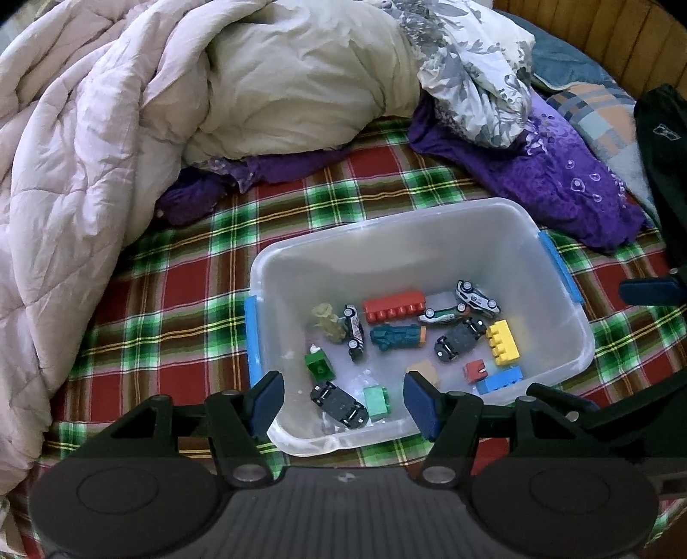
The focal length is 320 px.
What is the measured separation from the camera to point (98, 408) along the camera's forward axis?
375mm

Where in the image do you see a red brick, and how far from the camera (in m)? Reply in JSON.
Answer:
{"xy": [394, 306], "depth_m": 0.372}

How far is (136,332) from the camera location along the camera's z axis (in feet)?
1.396

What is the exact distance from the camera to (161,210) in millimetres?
463

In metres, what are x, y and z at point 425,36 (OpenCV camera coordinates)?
(0.130, -0.423, 0.361)

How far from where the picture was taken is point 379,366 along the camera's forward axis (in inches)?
14.40

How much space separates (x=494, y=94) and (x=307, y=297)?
0.422 metres

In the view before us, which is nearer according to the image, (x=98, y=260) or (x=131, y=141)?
(x=131, y=141)

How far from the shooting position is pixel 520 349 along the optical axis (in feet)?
1.087

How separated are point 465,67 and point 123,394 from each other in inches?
29.08

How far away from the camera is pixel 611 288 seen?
363 mm

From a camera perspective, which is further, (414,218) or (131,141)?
(131,141)

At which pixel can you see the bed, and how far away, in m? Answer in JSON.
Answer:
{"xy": [172, 310], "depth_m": 0.434}

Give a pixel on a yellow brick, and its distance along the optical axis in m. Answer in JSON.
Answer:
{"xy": [503, 342], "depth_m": 0.336}

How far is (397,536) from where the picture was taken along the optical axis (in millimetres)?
43

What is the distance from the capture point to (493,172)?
448mm

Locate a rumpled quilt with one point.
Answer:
(86,151)

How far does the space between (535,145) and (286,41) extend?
1.355ft

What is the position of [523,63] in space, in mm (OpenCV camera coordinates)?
(328, -438, 387)

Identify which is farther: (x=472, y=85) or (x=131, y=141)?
(x=472, y=85)

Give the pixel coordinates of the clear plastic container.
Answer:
(430, 241)

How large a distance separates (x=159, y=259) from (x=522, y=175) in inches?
24.01
